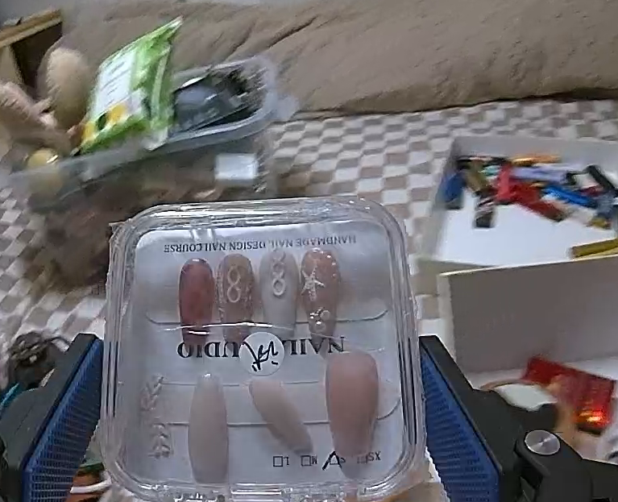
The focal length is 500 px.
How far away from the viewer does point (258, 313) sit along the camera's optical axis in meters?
0.114

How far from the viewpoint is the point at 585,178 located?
0.636 m

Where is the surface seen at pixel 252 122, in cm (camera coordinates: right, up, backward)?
(-5.9, 13.8, -51.9)

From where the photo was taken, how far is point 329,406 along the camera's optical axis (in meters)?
0.105

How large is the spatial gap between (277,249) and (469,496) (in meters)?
0.071

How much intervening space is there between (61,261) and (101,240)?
0.083 meters

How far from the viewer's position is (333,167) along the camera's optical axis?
0.802 metres

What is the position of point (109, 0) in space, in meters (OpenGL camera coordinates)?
(-0.517, 0.660, -1.119)

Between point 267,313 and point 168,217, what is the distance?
3.7 centimetres

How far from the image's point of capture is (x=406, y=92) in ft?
3.014

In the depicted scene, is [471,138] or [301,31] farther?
[301,31]

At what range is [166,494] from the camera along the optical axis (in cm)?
10.0

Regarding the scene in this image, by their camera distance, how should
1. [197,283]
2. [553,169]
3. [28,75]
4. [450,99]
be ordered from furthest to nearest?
[28,75], [450,99], [553,169], [197,283]

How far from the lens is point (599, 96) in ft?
2.720

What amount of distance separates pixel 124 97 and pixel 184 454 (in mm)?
491

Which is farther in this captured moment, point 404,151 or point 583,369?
point 404,151

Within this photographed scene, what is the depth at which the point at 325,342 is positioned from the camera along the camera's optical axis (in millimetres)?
108
